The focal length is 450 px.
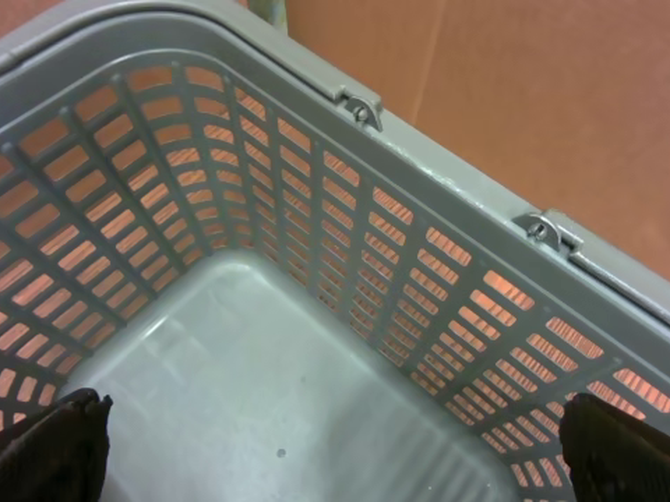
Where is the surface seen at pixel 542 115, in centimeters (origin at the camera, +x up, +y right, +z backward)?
(12.4, 18.9, -40.6)

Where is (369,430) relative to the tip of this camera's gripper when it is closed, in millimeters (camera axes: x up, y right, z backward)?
(-125, 28, -306)

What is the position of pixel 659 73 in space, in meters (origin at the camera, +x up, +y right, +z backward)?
(0.129, 0.235, -0.318)

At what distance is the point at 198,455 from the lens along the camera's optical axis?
15.39 inches

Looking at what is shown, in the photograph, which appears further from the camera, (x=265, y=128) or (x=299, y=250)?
(x=299, y=250)

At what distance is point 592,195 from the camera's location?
421 millimetres

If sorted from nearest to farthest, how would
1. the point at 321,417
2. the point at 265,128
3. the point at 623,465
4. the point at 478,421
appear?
1. the point at 623,465
2. the point at 265,128
3. the point at 478,421
4. the point at 321,417

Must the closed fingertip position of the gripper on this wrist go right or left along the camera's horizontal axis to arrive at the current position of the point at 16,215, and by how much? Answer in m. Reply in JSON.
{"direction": "left", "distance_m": 0.196}

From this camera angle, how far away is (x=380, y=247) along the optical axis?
1.351 ft

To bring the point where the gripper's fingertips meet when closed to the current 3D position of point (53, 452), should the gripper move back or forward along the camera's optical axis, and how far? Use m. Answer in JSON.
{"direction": "back", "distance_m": 0.021}

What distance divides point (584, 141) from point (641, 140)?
46mm

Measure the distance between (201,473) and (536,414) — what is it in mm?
274

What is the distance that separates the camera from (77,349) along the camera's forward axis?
15.73 inches

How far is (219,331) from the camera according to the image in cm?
44.4

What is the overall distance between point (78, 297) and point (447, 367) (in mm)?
295

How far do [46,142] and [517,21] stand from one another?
359 millimetres

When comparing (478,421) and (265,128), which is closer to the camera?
(265,128)

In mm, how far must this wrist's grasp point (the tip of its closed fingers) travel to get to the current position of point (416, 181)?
151

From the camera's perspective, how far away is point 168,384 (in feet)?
1.377

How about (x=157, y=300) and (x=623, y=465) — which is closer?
(x=623, y=465)

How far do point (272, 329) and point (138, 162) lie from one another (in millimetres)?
200

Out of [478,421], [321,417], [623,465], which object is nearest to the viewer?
[623,465]

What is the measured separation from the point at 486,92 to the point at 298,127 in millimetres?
252

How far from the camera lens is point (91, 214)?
40.5cm

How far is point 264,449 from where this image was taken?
1.291ft

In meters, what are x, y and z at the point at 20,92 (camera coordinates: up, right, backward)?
(0.082, -0.162, -0.235)

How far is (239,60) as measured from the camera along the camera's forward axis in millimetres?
263
